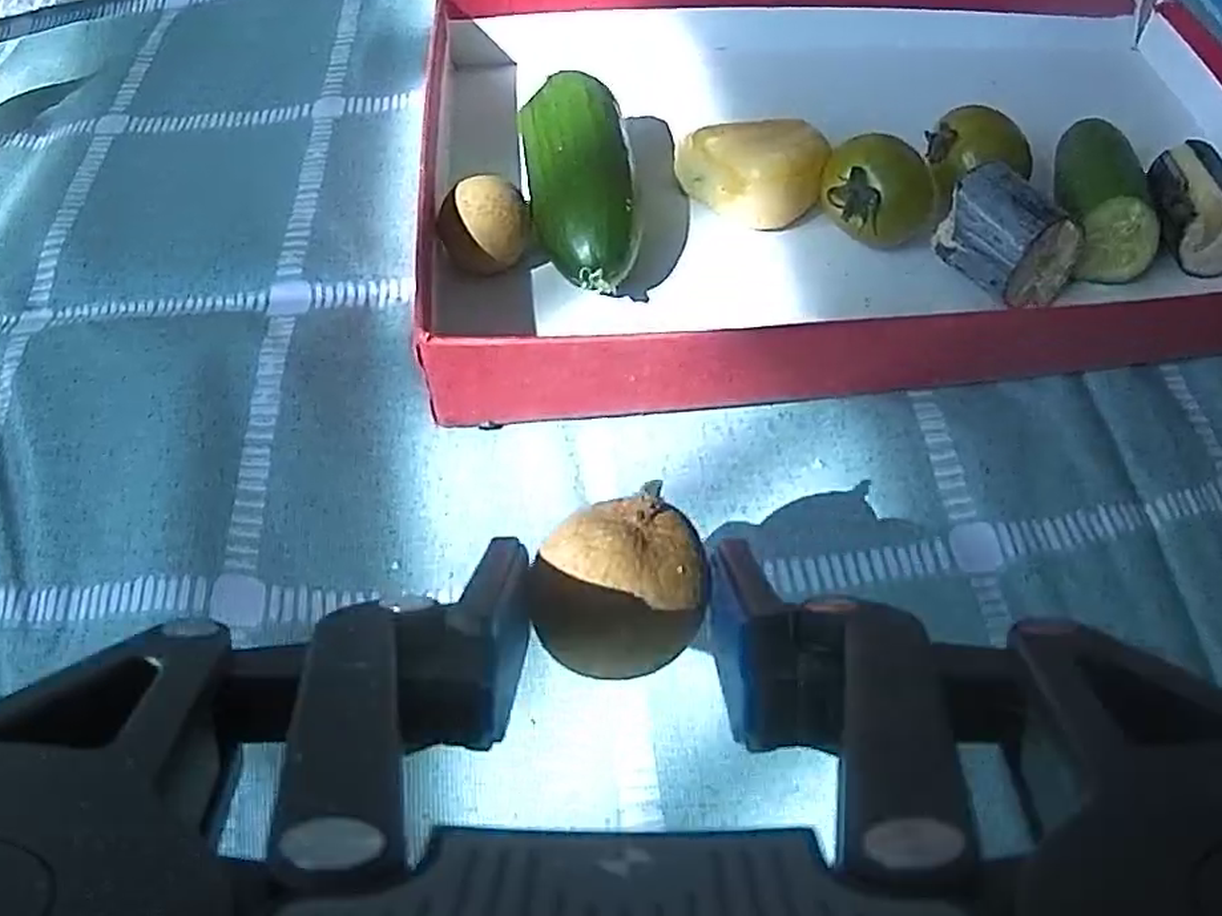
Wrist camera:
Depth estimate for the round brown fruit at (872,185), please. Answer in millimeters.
280 millimeters.
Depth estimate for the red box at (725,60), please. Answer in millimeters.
374 millimeters.
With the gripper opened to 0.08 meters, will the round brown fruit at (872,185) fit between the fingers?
Yes.
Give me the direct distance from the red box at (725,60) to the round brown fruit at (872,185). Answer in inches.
4.6 inches.
